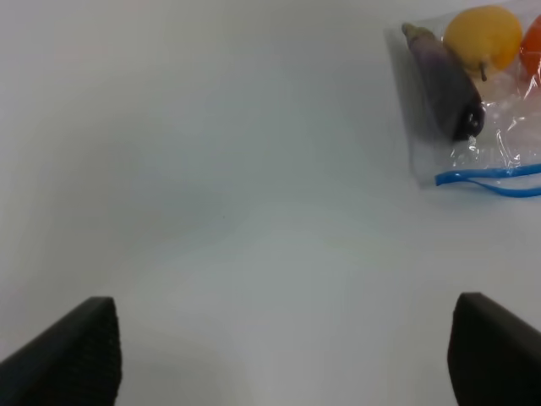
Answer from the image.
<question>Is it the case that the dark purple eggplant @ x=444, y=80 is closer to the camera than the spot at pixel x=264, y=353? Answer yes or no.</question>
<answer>No</answer>
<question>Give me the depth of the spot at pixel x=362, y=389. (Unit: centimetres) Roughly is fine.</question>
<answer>Approx. 36 cm</answer>
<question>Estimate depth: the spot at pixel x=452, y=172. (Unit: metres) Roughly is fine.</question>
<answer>Approx. 0.48 m</answer>
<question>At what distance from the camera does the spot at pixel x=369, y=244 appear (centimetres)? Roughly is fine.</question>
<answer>Approx. 43 cm</answer>
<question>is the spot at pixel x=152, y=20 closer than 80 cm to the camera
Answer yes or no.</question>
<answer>Yes</answer>
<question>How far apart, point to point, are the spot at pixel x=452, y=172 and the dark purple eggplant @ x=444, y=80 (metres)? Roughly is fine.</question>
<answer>Approx. 0.09 m</answer>
